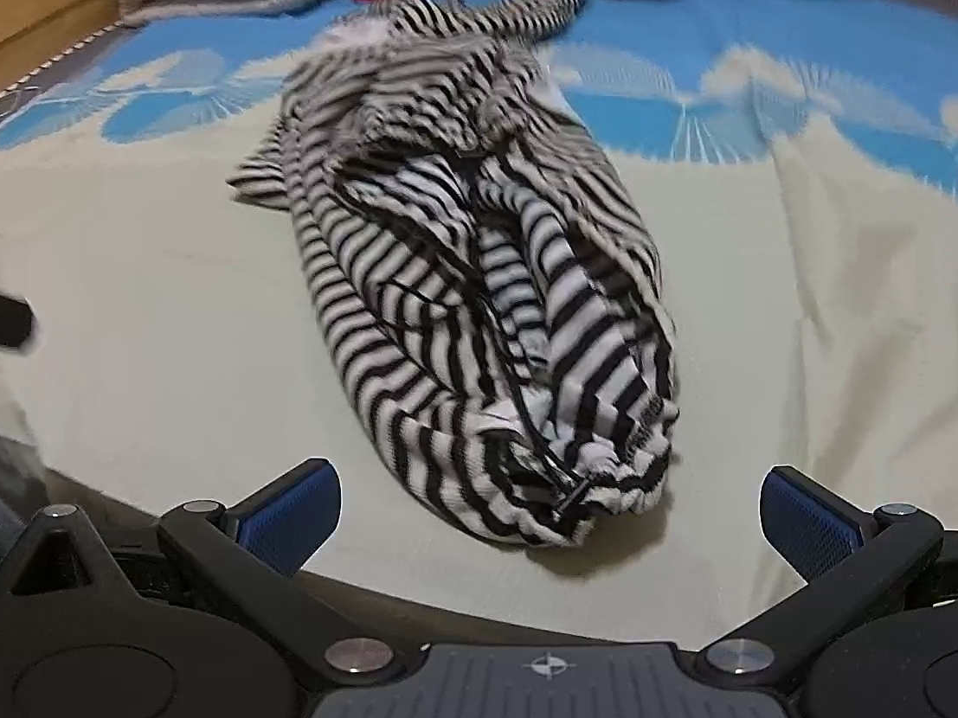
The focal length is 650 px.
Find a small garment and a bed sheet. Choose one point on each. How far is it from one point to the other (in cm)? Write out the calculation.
Small garment: pixel (478, 249), depth ≈ 37.1 cm
Bed sheet: pixel (948, 285), depth ≈ 40.0 cm
Offset across the image ≈ 32.2 cm
Depth offset = 40.0 - 37.1 = 2.9 cm
Straight-line distance = √(offset across the image² + depth offset²) = √(32.2² + 2.9²) = 32.3 cm
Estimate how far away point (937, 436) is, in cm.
30.5
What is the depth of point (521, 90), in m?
0.54
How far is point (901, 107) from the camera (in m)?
0.65
